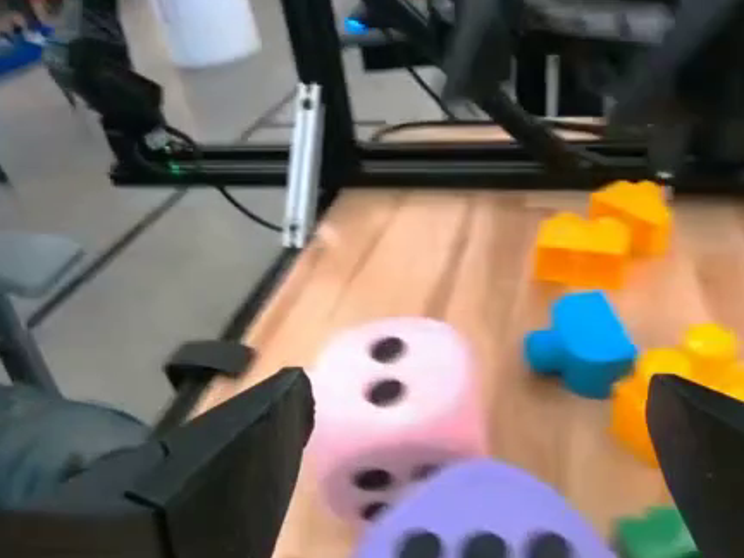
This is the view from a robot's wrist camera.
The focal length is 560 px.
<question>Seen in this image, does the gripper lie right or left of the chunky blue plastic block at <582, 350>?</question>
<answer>left</answer>
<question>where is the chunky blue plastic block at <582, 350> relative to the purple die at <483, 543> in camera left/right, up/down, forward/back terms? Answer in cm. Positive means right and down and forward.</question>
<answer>+7.0, -5.3, +13.2</answer>
